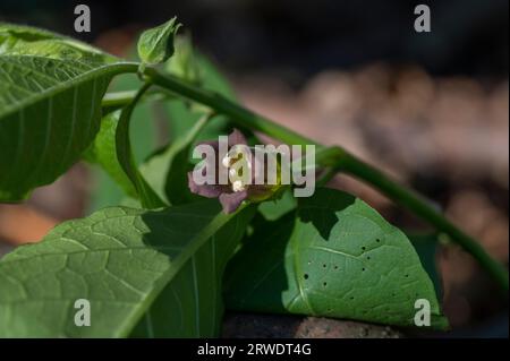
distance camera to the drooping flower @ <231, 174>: 39.4cm
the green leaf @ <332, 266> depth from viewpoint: 39.8cm
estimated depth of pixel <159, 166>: 47.1cm
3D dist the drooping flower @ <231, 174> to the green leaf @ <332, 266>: 3.9cm
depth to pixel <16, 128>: 35.5cm
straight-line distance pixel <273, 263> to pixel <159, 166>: 7.6cm
